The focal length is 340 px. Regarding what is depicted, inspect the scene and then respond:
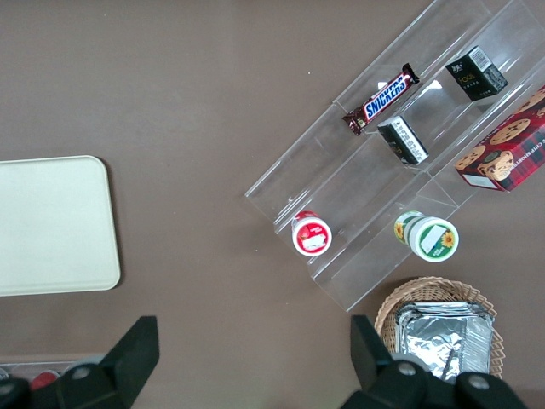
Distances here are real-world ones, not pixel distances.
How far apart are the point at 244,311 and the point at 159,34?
0.525 m

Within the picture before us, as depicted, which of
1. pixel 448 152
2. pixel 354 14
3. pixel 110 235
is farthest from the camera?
pixel 110 235

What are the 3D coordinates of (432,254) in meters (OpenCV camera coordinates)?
(0.179, 0.061, 0.393)

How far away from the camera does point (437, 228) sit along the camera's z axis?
0.388m

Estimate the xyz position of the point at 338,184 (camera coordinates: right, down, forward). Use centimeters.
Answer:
(11.1, -3.2, 62.0)

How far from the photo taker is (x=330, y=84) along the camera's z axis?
59.4 centimetres

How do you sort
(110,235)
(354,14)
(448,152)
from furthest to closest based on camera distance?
(110,235), (354,14), (448,152)

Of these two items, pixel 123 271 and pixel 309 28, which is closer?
pixel 309 28

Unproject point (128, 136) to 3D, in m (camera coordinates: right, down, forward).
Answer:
(-0.269, -0.118, 0.611)

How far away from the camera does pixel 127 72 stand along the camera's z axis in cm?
59.4

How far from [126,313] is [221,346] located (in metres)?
0.197

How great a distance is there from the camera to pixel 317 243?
1.411 feet

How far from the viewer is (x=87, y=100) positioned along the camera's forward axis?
1.972 ft

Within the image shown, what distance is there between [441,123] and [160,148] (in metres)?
0.502

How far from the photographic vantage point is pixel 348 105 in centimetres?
59.5

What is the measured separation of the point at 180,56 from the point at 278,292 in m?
0.465

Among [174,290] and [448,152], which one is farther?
[174,290]

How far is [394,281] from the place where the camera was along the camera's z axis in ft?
2.182

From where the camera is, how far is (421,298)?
2.119ft

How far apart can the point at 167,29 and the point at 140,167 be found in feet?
0.798

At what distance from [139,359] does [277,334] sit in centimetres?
58.4

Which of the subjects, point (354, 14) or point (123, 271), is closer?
point (354, 14)

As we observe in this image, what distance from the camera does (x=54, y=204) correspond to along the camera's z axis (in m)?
0.629
